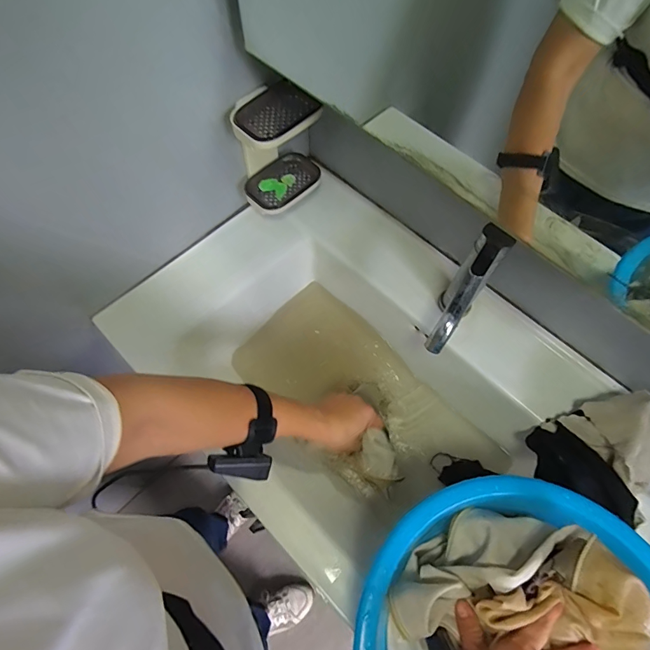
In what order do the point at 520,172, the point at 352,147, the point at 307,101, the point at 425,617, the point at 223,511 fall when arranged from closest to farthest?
1. the point at 425,617
2. the point at 307,101
3. the point at 520,172
4. the point at 352,147
5. the point at 223,511

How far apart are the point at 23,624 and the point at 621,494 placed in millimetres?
597

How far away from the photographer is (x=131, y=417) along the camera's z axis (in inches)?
13.87

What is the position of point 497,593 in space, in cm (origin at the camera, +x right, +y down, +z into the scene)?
(16.7, 26.1, 38.7)

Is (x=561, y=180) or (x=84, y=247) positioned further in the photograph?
(x=561, y=180)

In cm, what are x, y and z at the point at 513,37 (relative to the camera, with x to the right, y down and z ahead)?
(50.1, -76.4, 106.0)

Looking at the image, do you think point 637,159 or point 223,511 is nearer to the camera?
point 637,159

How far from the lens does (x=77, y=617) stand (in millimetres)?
196

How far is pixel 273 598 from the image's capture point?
44.22 inches

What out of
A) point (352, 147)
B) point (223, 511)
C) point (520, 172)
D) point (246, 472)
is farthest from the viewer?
point (223, 511)

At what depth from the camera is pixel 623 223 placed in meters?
0.76

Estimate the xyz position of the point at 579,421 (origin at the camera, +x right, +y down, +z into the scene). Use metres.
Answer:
(0.352, 0.134, 0.550)

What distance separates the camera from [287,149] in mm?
738

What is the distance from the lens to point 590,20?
1.754 ft

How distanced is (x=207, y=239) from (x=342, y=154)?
29.1 cm

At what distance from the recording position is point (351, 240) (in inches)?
29.30

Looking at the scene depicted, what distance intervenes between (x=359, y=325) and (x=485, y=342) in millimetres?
212

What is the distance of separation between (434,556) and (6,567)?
424mm

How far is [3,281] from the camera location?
55.9 centimetres

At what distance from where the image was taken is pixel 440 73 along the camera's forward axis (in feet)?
3.68

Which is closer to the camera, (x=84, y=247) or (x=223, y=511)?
(x=84, y=247)

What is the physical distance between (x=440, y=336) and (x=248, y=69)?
0.45 m

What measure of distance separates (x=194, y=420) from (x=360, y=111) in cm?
69.3
